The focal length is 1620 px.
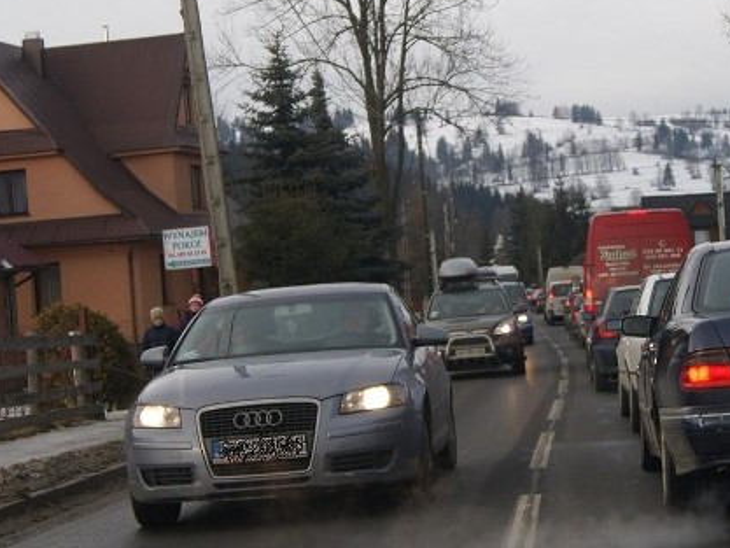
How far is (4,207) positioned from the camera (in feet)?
166

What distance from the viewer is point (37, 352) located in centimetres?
2149

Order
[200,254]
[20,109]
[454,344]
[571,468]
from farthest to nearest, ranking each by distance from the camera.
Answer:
[20,109] → [454,344] → [200,254] → [571,468]

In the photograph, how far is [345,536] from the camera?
991 centimetres

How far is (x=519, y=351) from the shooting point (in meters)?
28.8

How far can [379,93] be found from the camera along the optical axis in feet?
167

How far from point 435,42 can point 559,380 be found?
26.0 metres

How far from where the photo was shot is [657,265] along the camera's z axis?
3256cm

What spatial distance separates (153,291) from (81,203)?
3.47m

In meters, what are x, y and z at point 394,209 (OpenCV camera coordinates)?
(0.97, -2.12, 53.00)

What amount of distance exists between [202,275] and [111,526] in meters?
44.7

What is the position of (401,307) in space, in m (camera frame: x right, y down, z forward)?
(0.29, 0.26, 12.62)

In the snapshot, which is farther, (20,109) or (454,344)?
(20,109)

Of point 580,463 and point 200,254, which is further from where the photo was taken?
point 200,254

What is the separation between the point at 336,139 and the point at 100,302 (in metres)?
9.66

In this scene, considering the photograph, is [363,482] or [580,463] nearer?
[363,482]

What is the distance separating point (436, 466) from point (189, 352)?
2042 mm

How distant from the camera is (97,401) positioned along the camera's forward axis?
2245cm

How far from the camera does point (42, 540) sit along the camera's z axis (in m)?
10.8

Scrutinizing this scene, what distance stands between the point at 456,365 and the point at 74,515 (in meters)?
17.1

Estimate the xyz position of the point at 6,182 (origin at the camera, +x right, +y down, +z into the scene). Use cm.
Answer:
(-1118, -284, 5051)

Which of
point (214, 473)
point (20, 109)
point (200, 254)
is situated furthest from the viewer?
point (20, 109)

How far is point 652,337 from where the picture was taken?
11097 mm
